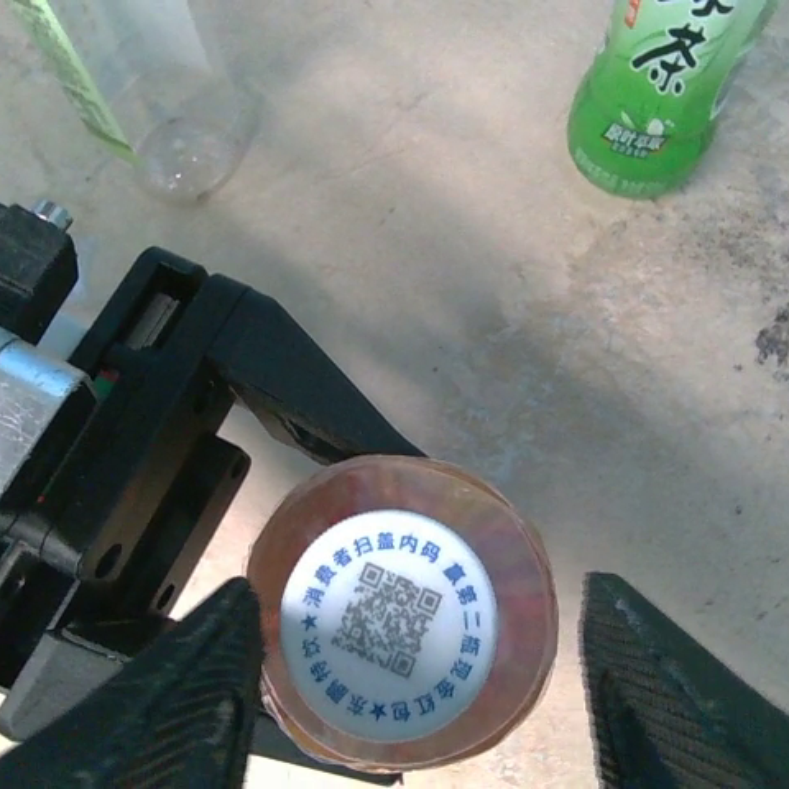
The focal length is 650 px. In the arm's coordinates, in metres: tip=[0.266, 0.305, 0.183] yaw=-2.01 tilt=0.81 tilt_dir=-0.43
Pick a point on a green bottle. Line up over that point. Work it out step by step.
Green bottle: pixel (651, 94)
Going straight down, the gripper lands at: (422, 610)
Error right in the image ≈ 0.092 m
Error up in the image ≈ 0.195 m
Image right, in the arm's axes = (cos(yaw), sin(yaw)) = (cos(-2.01), sin(-2.01)) = (-0.425, -0.905)
Image up, in the arm's axes = (-sin(yaw), cos(yaw)) = (0.905, -0.425)
Move = error right × image right + error up × image up = 0.092 × (-0.425, -0.905) + 0.195 × (0.905, -0.425) = (0.137, -0.166) m
Target = tip + move = (0.266, 0.305) + (0.137, -0.166) = (0.403, 0.139) m
Length of the move = √(0.137² + (-0.166)²) = 0.215 m
Lined up before the move (within 0.02 m)? 0.215 ≥ 0.02, so no
